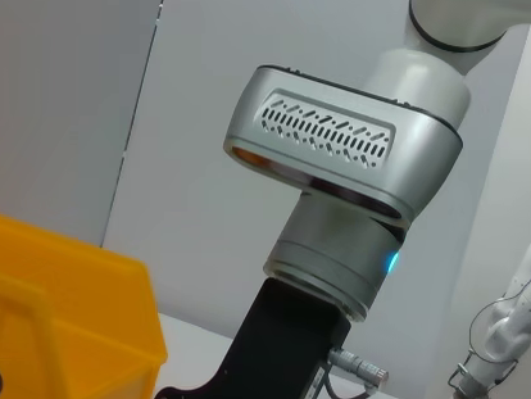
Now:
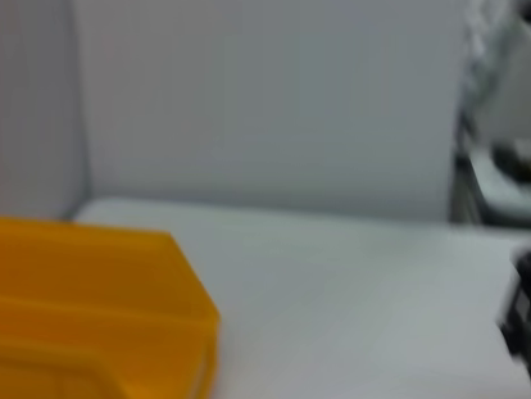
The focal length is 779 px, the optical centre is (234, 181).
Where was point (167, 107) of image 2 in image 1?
[186, 228]
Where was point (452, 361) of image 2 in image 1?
out of view
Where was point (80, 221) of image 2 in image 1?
hidden
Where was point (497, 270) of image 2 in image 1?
out of view
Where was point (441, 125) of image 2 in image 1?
[433, 310]
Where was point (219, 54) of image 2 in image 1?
[246, 192]
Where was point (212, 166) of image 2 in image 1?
[210, 294]
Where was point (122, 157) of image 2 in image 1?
hidden
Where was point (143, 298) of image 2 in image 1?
[103, 322]
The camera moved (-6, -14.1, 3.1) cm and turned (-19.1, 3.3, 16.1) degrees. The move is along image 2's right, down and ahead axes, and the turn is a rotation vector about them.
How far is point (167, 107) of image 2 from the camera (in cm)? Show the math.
In image 1: (186, 228)
Lens distortion: small
With the camera's turn undone = (186, 228) rotated by (19.1, -3.3, -16.1) degrees = (117, -15)
Disparity in y = -15 - 107 = -122 px
Pixels from centre = -15 - 181 = -196 px
Depth = (focal length * move down - pixels from centre * move ahead) / disparity = (779 * (-14.1) - (-196) * 3.1) / (-122) = (-10983.9 - (-607.6)) / (-122) = -10376.3 / (-122) = 85.1 cm
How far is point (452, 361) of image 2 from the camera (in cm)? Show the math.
In image 1: out of view, so can't triangulate
Depth: about 60.4 cm
